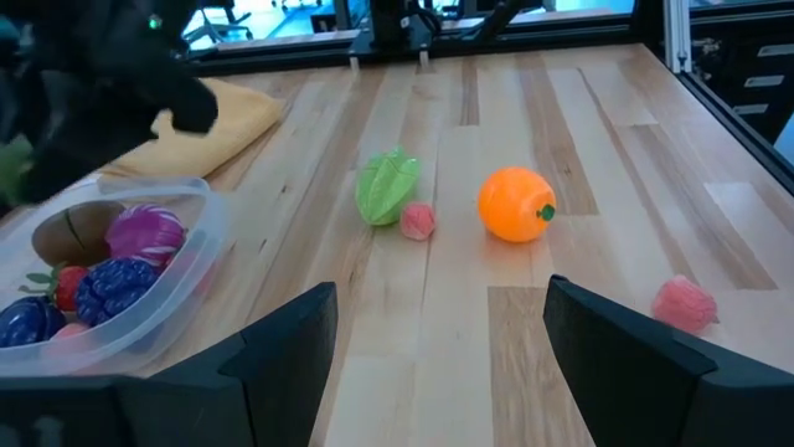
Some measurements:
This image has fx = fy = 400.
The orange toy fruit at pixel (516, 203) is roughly 5.3 cm across.
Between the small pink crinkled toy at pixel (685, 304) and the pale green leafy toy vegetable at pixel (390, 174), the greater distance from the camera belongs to the pale green leafy toy vegetable.
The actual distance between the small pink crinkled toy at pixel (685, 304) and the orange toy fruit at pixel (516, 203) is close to 11.6 cm.
